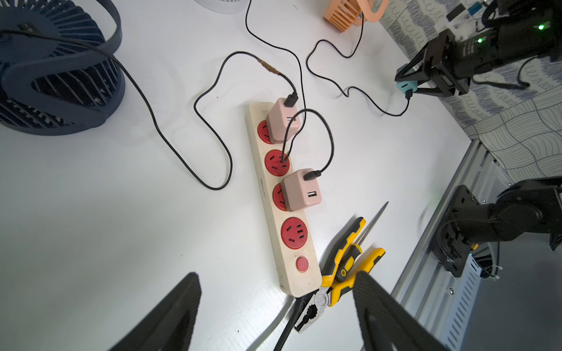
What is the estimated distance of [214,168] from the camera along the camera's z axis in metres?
0.26

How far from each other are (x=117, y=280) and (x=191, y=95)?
224mm

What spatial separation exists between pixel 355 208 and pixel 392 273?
108 mm

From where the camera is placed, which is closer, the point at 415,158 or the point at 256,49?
the point at 256,49

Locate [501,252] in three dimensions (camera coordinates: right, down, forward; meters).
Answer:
(0.465, 0.158, 0.408)

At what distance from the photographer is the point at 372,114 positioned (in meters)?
0.41

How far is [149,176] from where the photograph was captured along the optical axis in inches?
9.16

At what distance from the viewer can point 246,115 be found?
0.30 meters

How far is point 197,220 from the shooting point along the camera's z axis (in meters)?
0.24

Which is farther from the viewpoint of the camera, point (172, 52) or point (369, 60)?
point (369, 60)

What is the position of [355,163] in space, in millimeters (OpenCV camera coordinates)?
(140, -13, 353)

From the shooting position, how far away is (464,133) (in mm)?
523

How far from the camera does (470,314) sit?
1.090 feet

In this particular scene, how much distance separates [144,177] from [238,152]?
0.12m

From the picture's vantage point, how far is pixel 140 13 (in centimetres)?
29.5

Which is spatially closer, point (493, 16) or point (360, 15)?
point (493, 16)

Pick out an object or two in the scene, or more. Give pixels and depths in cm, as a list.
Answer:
- empty socket (295,234): 24.3 cm
- small red button (302,265): 23.4 cm
- power strip (303,283): 23.0 cm
